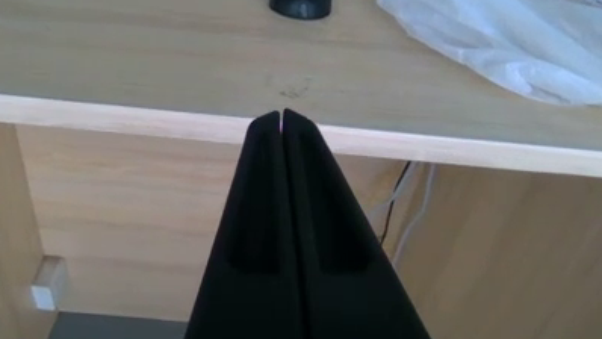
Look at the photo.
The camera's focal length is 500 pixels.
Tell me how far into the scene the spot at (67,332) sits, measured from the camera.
Looks like 108.8 centimetres.
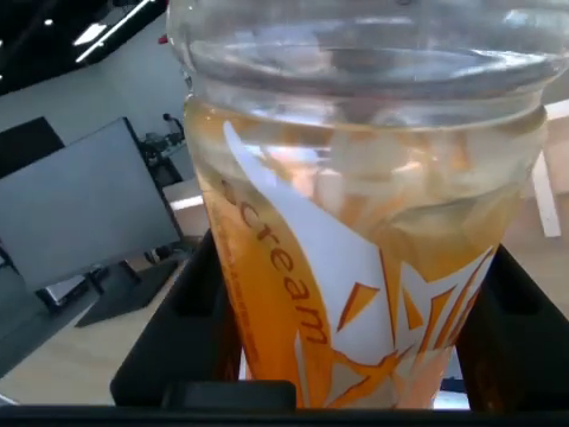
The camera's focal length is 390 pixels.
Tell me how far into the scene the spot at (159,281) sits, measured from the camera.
Looks like 96.0 centimetres.
